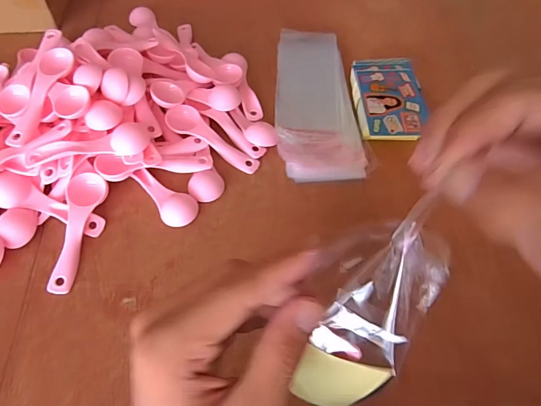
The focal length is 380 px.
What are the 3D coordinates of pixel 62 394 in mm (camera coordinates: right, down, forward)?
(-162, 149, 292)

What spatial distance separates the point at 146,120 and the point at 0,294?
0.22 meters

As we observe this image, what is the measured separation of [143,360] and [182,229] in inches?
8.68

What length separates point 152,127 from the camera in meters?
0.40

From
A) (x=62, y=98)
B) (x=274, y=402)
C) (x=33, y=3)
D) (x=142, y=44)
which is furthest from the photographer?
(x=33, y=3)

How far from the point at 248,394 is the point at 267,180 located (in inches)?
10.44

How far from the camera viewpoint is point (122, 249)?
1.183 ft

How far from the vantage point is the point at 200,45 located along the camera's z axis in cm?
51.7

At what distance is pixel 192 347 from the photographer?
15.4cm

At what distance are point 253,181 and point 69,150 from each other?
18.4cm

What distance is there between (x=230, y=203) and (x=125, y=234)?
107mm

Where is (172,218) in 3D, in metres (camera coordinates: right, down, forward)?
(-0.096, 0.015, 0.370)

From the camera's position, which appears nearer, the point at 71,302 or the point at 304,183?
the point at 71,302

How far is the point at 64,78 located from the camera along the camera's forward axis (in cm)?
38.7

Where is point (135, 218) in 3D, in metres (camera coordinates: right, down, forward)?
(-0.135, 0.016, 0.377)

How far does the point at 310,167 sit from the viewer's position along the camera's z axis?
40.9 cm

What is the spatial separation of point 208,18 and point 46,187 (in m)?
0.35

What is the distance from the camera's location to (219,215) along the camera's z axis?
0.38m

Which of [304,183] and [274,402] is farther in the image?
[304,183]

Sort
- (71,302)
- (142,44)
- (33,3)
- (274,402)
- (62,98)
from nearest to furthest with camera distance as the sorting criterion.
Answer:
(274,402), (71,302), (62,98), (142,44), (33,3)

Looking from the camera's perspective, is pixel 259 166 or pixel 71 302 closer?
pixel 71 302

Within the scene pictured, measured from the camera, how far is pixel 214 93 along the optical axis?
0.44 m

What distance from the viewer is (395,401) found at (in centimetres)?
30.7
